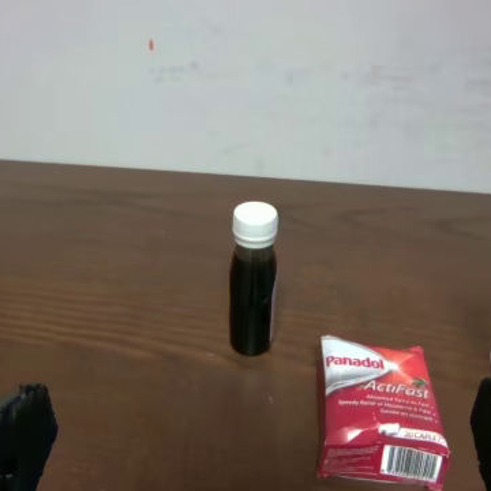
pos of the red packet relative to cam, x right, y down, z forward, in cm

[7.2, 10.7, 24.1]

